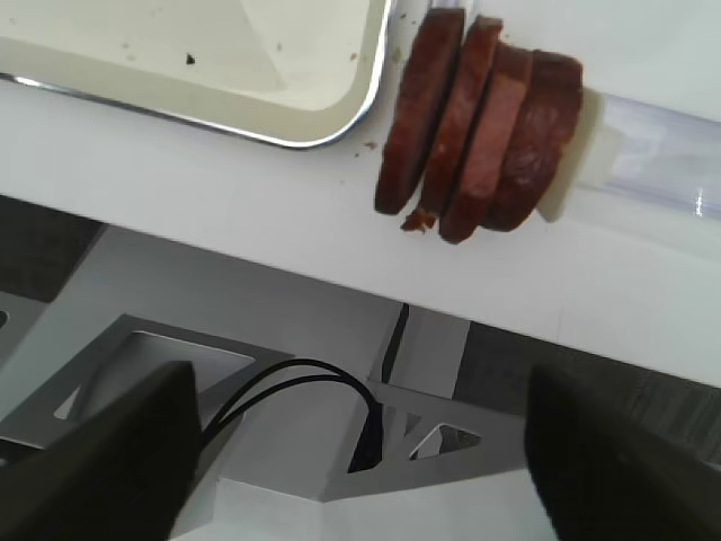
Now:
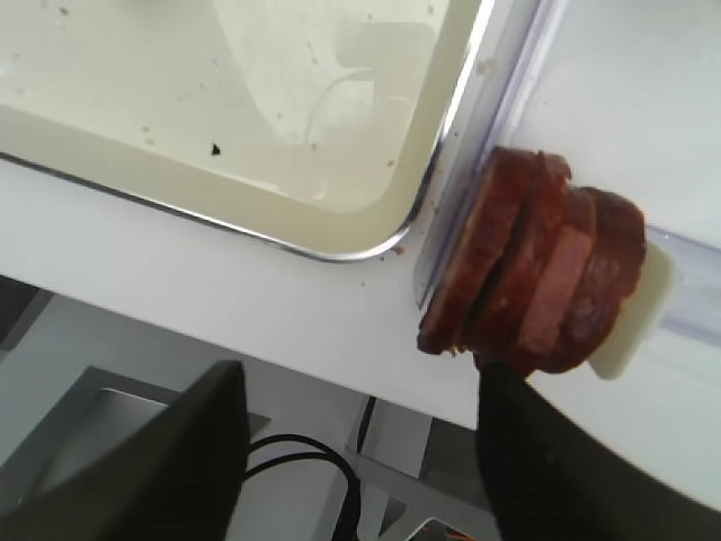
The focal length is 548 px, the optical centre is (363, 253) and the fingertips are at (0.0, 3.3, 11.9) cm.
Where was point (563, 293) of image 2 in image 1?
[501, 139]
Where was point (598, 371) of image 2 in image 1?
[545, 216]
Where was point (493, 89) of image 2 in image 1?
out of view
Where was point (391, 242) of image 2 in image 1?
[354, 124]
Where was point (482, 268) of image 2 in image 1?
[415, 114]
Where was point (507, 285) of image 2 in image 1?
[443, 132]
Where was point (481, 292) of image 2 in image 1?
[426, 146]
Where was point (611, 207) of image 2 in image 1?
[550, 62]
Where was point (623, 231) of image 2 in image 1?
[560, 81]
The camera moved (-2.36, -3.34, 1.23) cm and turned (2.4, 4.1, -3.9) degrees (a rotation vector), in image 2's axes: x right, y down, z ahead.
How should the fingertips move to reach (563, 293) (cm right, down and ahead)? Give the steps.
In image 1: (501, 139)
Lens distortion: small
With the camera's turn undone = (501, 139) rotated by (-2.4, -4.1, 3.9) degrees = (466, 172)
Disparity in y = 172 - 293 = -121 px
Pixels from centre = 172 - 253 = -81 px
Depth = (focal length * move down - pixels from centre * move ahead) / disparity = (548 * (-3.34) - (-81) * 1.23) / (-121) = (-1830.32 - (-99.63)) / (-121) = -1730.69 / (-121) = 14.3 cm
Right of the camera = (x - centre x) * depth / focal length = (563 - 363) * 14.3 / 548 = 5.2 cm
Down from the camera = (y - centre y) * depth / focal length = (293 - 253) * 14.3 / 548 = 1.0 cm
From the fingertips = (right, down, depth) - fingertips = (5.2, 1.0, 14.3) - (0.0, 3.3, 11.9) = (5.2, -2.3, 2.4) cm
Would closing now pinch that exact spot? no
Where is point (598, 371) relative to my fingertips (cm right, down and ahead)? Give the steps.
In image 1: (545, 216)
Lens distortion: small
With the camera's turn undone = (545, 216) rotated by (-2.4, -4.1, 3.9) degrees = (503, 250)
Disparity in y = 250 - 371 = -121 px
Pixels from centre = 250 - 253 = -3 px
Depth = (focal length * move down - pixels from centre * move ahead) / disparity = (548 * (-3.34) - (-3) * 1.23) / (-121) = (-1830.32 - (-3.69)) / (-121) = -1826.63 / (-121) = 15.1 cm
Right of the camera = (x - centre x) * depth / focal length = (598 - 363) * 15.1 / 548 = 6.5 cm
Down from the camera = (y - centre y) * depth / focal length = (371 - 253) * 15.1 / 548 = 3.3 cm
From the fingertips = (right, down, depth) - fingertips = (6.5, 3.3, 15.1) - (0.0, 3.3, 11.9) = (6.5, 0.0, 3.2) cm
Would closing now pinch that exact spot? no
